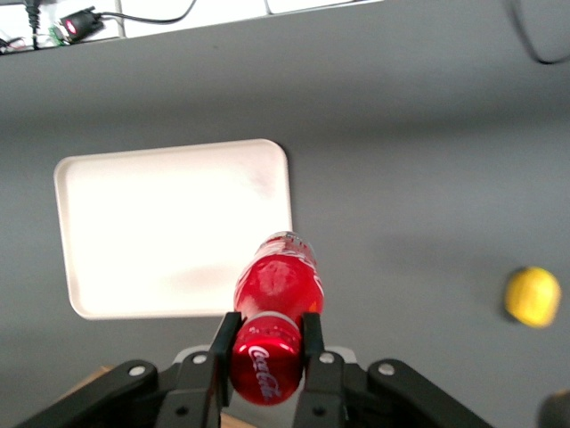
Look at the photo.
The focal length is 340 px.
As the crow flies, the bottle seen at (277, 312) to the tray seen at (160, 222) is 0.448 metres.
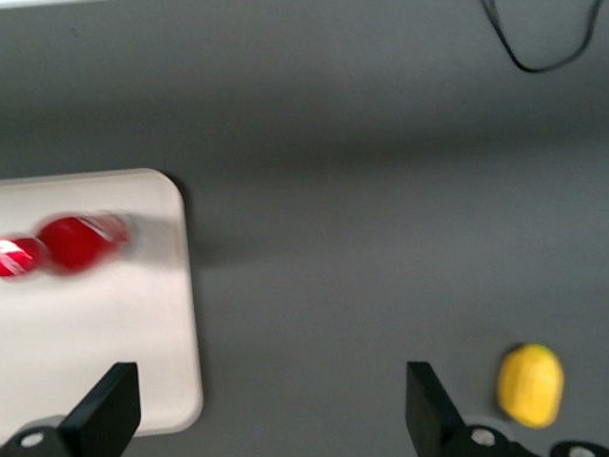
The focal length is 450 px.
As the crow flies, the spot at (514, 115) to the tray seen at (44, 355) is 0.553 metres.
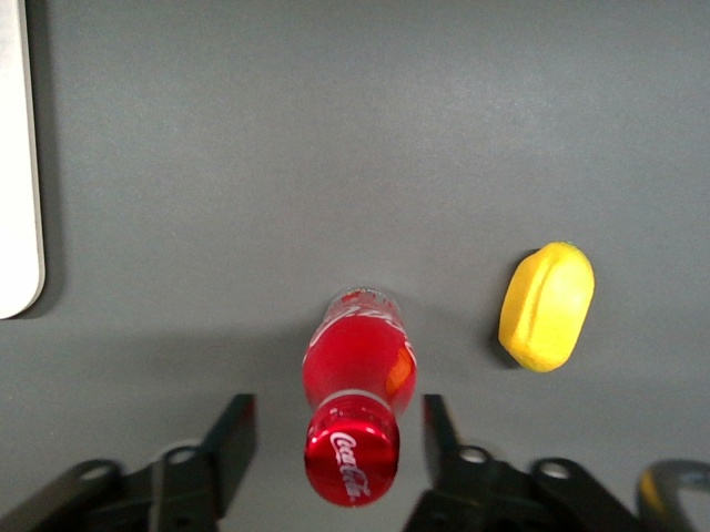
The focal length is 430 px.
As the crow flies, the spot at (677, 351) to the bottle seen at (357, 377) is 0.265 metres.
